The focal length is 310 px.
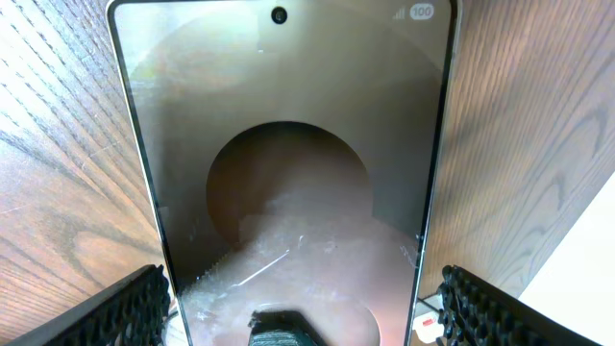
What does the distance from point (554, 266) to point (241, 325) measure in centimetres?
76.8

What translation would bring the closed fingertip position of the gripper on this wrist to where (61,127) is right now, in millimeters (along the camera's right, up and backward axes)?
(-136, 59, -75)

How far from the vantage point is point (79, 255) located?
241 mm

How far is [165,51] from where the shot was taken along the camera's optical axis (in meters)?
0.061

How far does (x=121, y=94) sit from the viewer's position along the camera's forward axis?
0.549 feet

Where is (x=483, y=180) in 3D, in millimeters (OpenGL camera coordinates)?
(189, -7, -339)

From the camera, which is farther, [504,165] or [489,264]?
[489,264]

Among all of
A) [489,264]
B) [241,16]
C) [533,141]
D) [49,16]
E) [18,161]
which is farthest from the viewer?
[489,264]

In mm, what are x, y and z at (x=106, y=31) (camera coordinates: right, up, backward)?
(-96, 67, -145)

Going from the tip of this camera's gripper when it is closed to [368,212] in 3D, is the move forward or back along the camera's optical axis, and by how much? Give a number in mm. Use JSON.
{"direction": "back", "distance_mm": 19}

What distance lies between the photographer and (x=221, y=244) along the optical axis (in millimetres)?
81

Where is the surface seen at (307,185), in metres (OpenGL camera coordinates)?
(0.000, -0.003, -0.073)

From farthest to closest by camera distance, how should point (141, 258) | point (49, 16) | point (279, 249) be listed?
point (141, 258), point (49, 16), point (279, 249)

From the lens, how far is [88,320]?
6.3 cm

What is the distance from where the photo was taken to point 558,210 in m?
0.468

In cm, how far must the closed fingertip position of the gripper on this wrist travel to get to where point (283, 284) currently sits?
1.1

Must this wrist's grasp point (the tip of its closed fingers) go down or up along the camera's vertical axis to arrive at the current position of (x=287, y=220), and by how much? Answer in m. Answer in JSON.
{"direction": "up", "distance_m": 0.022}

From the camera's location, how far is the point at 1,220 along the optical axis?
7.87 inches

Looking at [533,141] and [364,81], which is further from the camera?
[533,141]

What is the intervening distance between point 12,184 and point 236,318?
18.5 cm

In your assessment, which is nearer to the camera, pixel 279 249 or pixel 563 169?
pixel 279 249

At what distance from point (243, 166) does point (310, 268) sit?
34mm

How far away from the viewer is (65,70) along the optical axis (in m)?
0.152

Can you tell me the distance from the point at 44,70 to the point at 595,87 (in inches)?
16.34

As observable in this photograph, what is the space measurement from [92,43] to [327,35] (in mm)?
142

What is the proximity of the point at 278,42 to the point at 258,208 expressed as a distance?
0.038m

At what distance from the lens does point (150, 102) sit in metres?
0.066
